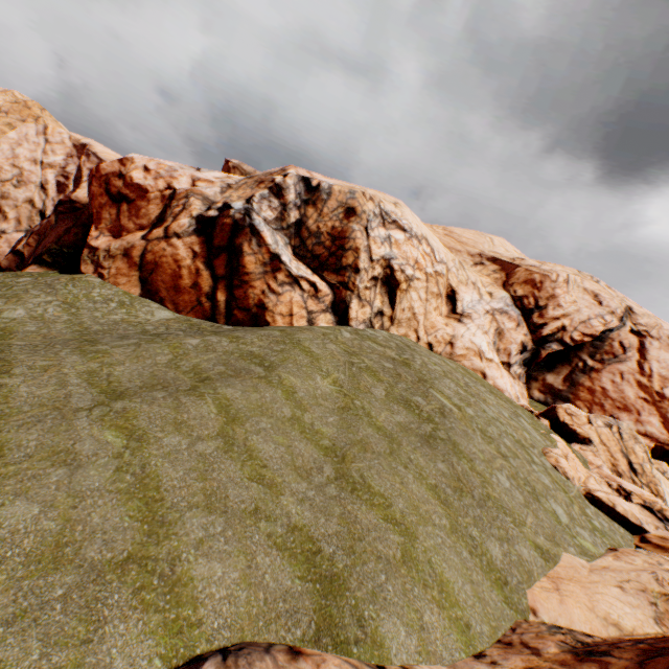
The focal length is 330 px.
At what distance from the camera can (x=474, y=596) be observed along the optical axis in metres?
9.48

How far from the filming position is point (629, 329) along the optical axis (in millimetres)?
36438

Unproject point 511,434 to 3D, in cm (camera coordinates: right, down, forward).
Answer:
(1027, 579, 1939)

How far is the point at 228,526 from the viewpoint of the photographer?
8445 millimetres

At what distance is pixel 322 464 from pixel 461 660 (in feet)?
19.8

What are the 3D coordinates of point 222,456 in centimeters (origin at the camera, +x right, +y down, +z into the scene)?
(-355, 385, 1058)

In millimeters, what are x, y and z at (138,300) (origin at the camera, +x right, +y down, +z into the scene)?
(-14676, -2544, 25047)

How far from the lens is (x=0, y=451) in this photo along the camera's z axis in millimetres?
8711

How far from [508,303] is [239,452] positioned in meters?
34.7

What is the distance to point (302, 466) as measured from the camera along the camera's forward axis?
11.4 m

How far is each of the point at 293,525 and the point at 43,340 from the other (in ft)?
52.4

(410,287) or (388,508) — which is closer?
(388,508)

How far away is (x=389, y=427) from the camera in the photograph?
15258mm

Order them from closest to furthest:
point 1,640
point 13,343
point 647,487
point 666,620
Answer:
1. point 1,640
2. point 666,620
3. point 13,343
4. point 647,487

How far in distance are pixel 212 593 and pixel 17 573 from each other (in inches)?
142

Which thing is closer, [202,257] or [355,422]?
[355,422]

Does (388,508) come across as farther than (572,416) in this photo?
No

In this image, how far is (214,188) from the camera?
90.9 ft

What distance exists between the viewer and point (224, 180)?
96.9 ft

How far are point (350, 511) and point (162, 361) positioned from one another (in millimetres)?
11030

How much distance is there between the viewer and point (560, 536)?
1373 cm

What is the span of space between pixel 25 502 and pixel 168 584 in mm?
3870

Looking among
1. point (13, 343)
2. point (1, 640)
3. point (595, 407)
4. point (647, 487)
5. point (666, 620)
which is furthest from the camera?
point (595, 407)
